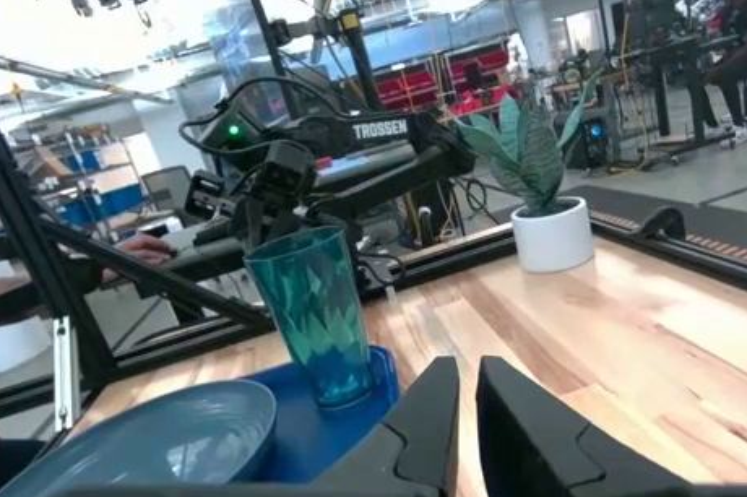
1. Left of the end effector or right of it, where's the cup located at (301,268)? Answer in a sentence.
To bring the tool in line with the cup located at (301,268), nudge it left.
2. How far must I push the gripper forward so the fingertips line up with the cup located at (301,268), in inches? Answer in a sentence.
Looking down the gripper's axis, the fingertips are behind the cup located at (301,268) by 12.6 in.
